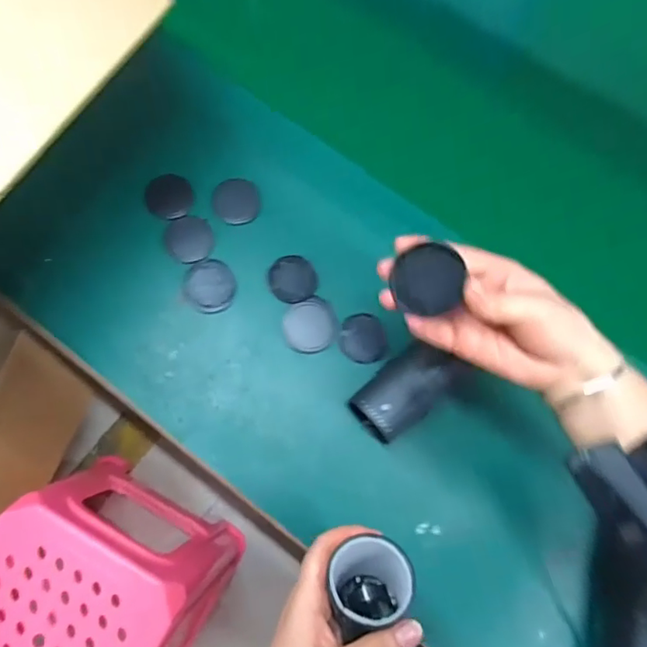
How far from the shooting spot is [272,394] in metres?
0.523

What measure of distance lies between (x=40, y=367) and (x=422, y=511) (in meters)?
0.708

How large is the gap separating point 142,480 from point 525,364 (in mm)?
1006

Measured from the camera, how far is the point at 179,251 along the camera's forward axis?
55.9 centimetres

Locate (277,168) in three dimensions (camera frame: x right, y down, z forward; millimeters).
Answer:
(-53, -171, 596)

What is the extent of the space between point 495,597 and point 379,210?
403 mm

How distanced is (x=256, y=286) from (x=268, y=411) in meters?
0.130

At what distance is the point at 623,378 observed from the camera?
1.206ft

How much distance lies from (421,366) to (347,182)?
0.232m

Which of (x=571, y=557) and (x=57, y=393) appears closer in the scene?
(x=571, y=557)

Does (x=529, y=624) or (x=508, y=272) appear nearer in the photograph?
(x=508, y=272)

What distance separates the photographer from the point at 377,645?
320 millimetres

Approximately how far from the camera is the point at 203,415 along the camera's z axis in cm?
51.5

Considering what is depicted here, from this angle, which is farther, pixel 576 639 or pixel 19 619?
pixel 19 619

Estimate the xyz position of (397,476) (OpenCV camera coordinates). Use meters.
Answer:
(0.069, 0.147, 0.521)

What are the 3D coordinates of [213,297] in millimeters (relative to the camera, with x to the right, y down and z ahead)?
(-115, -26, 549)

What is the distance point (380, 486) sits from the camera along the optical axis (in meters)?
0.519

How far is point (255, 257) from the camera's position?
0.564 meters

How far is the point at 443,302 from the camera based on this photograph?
0.365 meters

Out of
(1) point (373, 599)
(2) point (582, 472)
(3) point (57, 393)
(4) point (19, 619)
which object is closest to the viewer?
(2) point (582, 472)

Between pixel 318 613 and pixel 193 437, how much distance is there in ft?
0.748

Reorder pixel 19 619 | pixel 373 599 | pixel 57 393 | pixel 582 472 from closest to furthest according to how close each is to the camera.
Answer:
pixel 582 472 → pixel 373 599 → pixel 19 619 → pixel 57 393

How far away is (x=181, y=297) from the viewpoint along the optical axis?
1.813 feet
